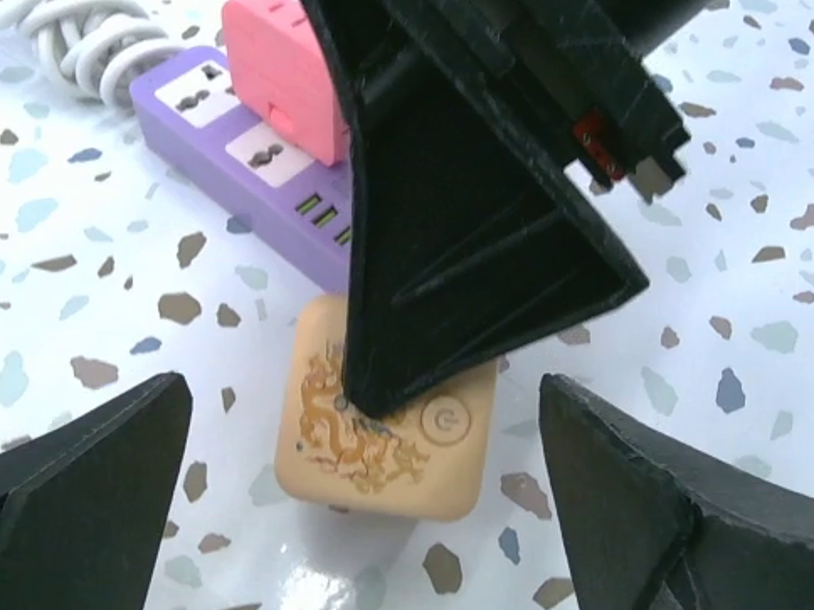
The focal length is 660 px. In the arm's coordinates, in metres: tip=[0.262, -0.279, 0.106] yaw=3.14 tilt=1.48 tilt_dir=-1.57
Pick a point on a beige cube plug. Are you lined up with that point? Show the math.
Beige cube plug: at (409, 464)
Going straight down, the gripper lands at: (367, 435)
Error right in the image ≈ 0.011 m
Error up in the image ≈ -0.005 m
Image right, in the arm's axes = (cos(yaw), sin(yaw)) = (cos(3.14), sin(3.14)) = (-1.000, 0.002)
Image up, in the arm's axes = (-sin(yaw), cos(yaw)) = (-0.002, -1.000)
Move = error right × image right + error up × image up = 0.011 × (-1.000, 0.002) + (-0.005) × (-0.002, -1.000) = (-0.011, 0.005) m
Goal = tip + move = (0.262, -0.279) + (-0.011, 0.005) = (0.251, -0.274) m
Length of the move = √((-0.011)² + 0.005²) = 0.012 m
Lined up (within 0.02 m)? 0.012 < 0.02, so yes
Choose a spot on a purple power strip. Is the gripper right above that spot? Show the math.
Purple power strip: at (293, 199)
Going straight down, the gripper lands at: (367, 435)
Error right in the image ≈ -0.033 m
Error up in the image ≈ 0.116 m
Image right, in the arm's axes = (cos(yaw), sin(yaw)) = (cos(3.14), sin(3.14)) = (-1.000, 0.002)
Image up, in the arm's axes = (-sin(yaw), cos(yaw)) = (-0.002, -1.000)
Move = error right × image right + error up × image up = -0.033 × (-1.000, 0.002) + 0.116 × (-0.002, -1.000) = (0.033, -0.116) m
Goal = tip + move = (0.262, -0.279) + (0.033, -0.116) = (0.295, -0.395) m
Length of the move = √(0.033² + (-0.116)²) = 0.121 m
Lined up (within 0.02 m)? 0.121 ≥ 0.02, so no
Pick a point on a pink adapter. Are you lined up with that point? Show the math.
Pink adapter: at (281, 81)
Going straight down, the gripper lands at: (367, 435)
Error right in the image ≈ -0.036 m
Error up in the image ≈ 0.145 m
Image right, in the arm's axes = (cos(yaw), sin(yaw)) = (cos(3.14), sin(3.14)) = (-1.000, 0.002)
Image up, in the arm's axes = (-sin(yaw), cos(yaw)) = (-0.002, -1.000)
Move = error right × image right + error up × image up = -0.036 × (-1.000, 0.002) + 0.145 × (-0.002, -1.000) = (0.036, -0.145) m
Goal = tip + move = (0.262, -0.279) + (0.036, -0.145) = (0.298, -0.424) m
Length of the move = √(0.036² + (-0.145)²) = 0.149 m
Lined up (within 0.02 m)? 0.149 ≥ 0.02, so no
